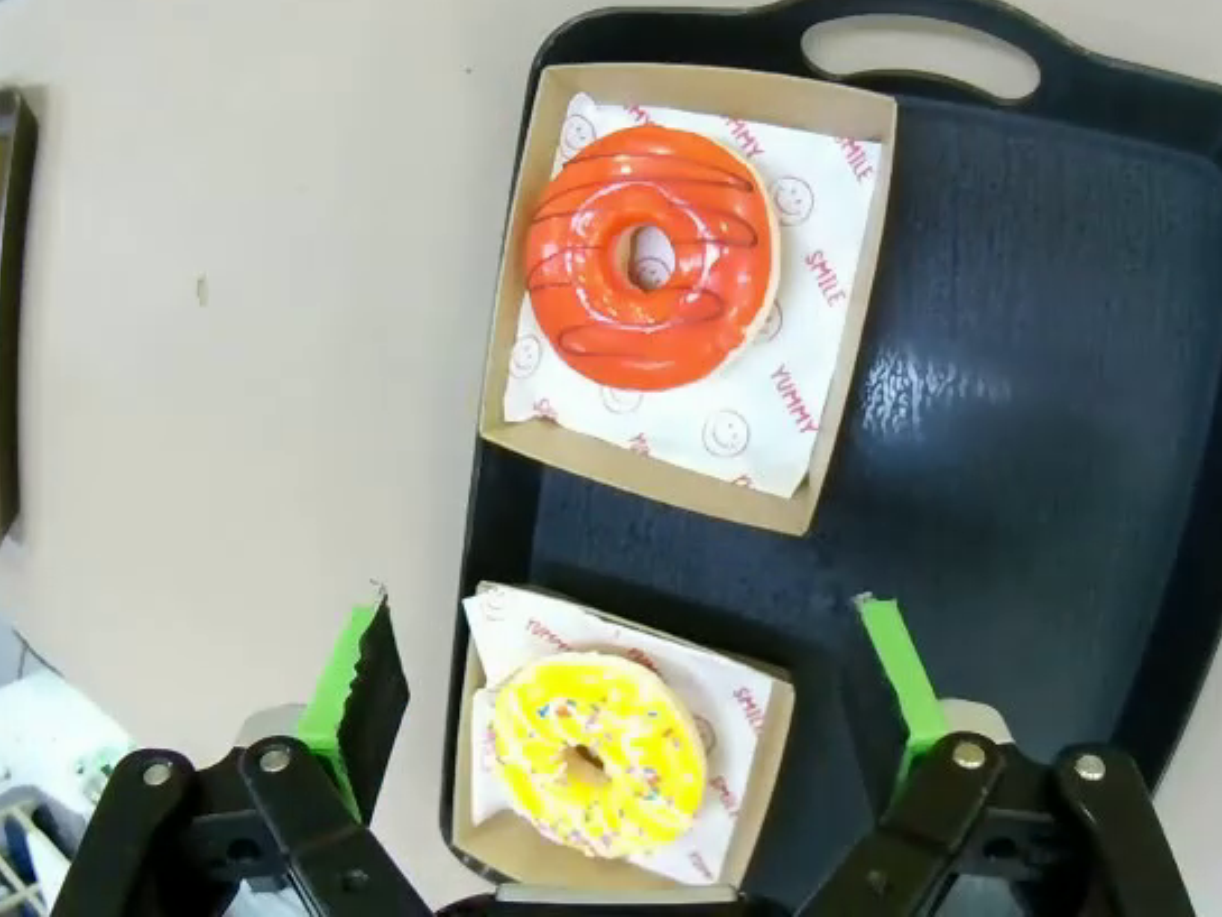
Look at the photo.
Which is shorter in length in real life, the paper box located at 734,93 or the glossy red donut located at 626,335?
the glossy red donut
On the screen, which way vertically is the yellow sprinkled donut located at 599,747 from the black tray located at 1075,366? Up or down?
down
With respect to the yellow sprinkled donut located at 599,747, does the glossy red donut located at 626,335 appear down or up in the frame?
up
